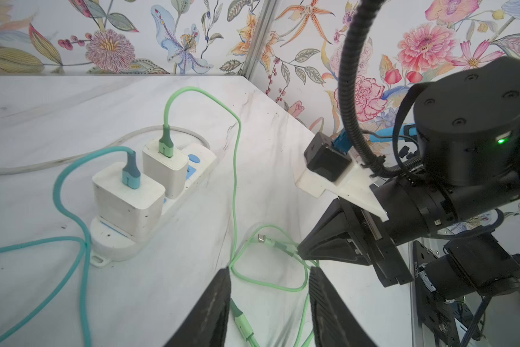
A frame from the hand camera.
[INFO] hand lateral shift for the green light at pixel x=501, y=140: right 13.3 centimeters
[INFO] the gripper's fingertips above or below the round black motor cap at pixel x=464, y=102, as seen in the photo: below
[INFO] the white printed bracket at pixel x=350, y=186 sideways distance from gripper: right 7.0 centimeters
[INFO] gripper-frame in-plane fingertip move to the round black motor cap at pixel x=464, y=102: right 12.7 centimeters; up 6.7 centimeters
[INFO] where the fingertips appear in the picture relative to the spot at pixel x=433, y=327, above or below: above
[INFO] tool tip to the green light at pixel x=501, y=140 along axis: 4.5 centimeters
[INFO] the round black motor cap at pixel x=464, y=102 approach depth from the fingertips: 7.0 centimeters
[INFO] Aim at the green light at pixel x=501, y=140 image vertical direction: up
